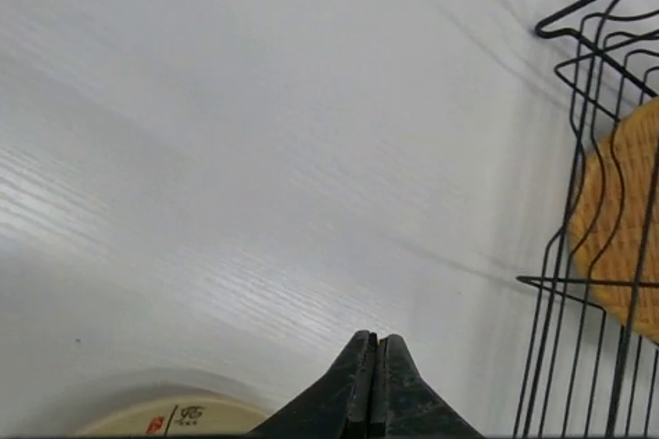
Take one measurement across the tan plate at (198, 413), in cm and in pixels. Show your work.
Real size ≈ 6.6 cm
Edge pixels: (105, 416), (264, 412)
Size in pixels = √((264 − 105)² + (416 − 412)²) = 159 px
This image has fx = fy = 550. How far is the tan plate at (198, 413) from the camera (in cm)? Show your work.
Distance from the camera = focal length × real size / size in pixels = 550 × 6.6 / 159 = 22.8 cm
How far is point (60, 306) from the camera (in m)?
0.214
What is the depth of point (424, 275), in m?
0.323
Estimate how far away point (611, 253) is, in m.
0.366
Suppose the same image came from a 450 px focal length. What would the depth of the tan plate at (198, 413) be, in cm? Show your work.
Distance from the camera = focal length × real size / size in pixels = 450 × 6.6 / 159 = 18.7 cm
